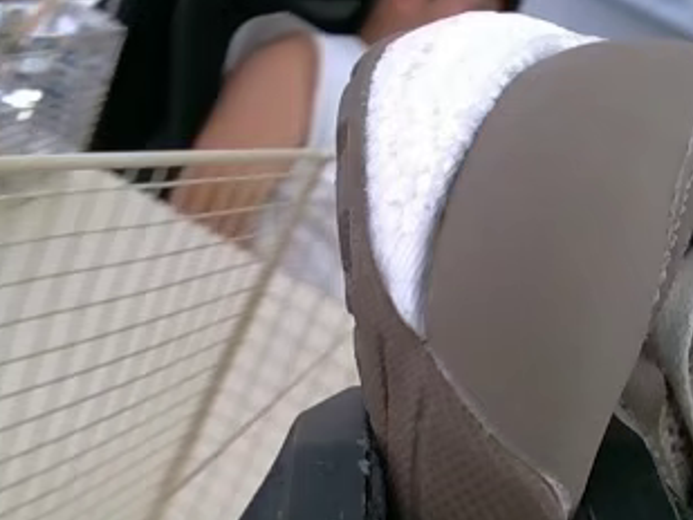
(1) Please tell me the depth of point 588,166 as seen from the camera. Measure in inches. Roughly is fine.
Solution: Around 3 inches.
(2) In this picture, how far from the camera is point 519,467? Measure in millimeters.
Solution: Around 64 millimeters.
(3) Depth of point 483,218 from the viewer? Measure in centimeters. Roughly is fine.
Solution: Around 8 centimeters.
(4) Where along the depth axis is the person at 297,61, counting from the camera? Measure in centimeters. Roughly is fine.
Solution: Around 109 centimeters.
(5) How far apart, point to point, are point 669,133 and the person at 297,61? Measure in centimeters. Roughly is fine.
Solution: Around 103 centimeters.
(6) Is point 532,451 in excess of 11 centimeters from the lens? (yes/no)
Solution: No.
